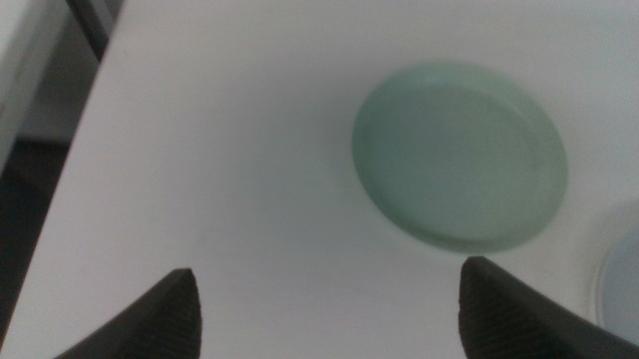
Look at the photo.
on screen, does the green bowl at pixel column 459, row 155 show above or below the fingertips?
above
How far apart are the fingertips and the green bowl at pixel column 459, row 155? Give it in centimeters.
30.7 cm
